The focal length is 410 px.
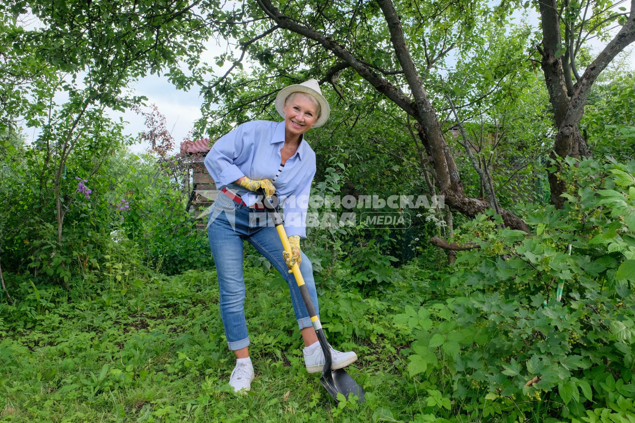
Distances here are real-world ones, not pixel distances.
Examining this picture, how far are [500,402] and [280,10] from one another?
16.3 ft

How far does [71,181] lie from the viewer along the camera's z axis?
13.8 ft

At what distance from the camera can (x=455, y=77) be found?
4.67 m

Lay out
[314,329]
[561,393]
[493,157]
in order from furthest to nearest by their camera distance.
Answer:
1. [493,157]
2. [314,329]
3. [561,393]

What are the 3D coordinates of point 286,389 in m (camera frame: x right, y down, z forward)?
(-0.18, 1.04, 2.42)

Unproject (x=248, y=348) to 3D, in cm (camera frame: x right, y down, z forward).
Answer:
(-47, 94, 285)

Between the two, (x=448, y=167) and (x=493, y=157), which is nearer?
(x=448, y=167)

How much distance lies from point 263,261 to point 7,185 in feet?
9.71

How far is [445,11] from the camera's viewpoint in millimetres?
5434

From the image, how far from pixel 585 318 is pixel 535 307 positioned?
0.21 meters

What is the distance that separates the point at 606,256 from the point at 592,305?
25 cm

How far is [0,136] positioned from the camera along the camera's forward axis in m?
5.42

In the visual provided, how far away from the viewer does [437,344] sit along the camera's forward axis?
1.96 meters

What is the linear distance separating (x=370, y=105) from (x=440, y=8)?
150 centimetres

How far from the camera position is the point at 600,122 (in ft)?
14.1

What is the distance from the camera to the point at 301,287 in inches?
91.0

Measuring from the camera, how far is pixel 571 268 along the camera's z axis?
177cm

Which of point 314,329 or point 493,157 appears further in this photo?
point 493,157

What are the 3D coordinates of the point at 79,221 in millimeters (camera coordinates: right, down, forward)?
(-2447, 107, 4266)

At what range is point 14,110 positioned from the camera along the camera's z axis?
4.30 meters

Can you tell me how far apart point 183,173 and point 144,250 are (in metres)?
5.55

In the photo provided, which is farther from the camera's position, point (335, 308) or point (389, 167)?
point (389, 167)

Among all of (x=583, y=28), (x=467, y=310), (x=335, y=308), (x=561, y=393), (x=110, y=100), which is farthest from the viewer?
(x=583, y=28)
